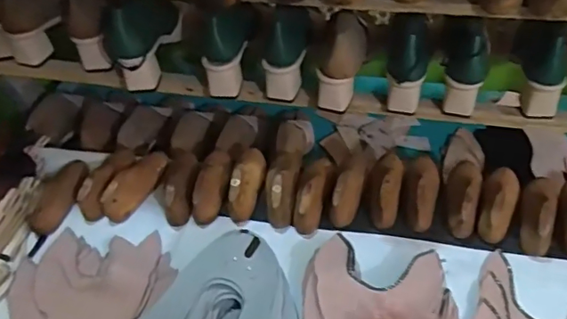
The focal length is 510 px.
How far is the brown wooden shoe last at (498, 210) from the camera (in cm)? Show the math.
Opposite edges: (506, 167), (490, 244)
Real span ≈ 11.8 cm
Apparent span = √((506 − 490)² + (244 − 167)²) = 79 px
Depth = focal length × real span ÷ apparent span = 510 × 11.8 ÷ 79 = 76.2 cm
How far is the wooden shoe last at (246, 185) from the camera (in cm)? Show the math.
Opposite edges: (257, 148), (233, 221)
Real span ≈ 12.1 cm
Apparent span = √((257 − 233)² + (221 − 148)²) = 77 px
Depth = focal length × real span ÷ apparent span = 510 × 12.1 ÷ 77 = 80.1 cm
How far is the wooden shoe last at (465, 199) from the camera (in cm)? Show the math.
Opposite edges: (467, 160), (454, 237)
Real span ≈ 11.8 cm
Apparent span = √((467 − 454)² + (237 − 160)²) = 78 px
Depth = focal length × real span ÷ apparent span = 510 × 11.8 ÷ 78 = 77.2 cm
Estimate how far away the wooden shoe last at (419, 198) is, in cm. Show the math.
Opposite edges: (424, 154), (417, 233)
Real span ≈ 12.0 cm
Apparent span = √((424 − 417)² + (233 − 154)²) = 79 px
Depth = focal length × real span ÷ apparent span = 510 × 12.0 ÷ 79 = 77.5 cm
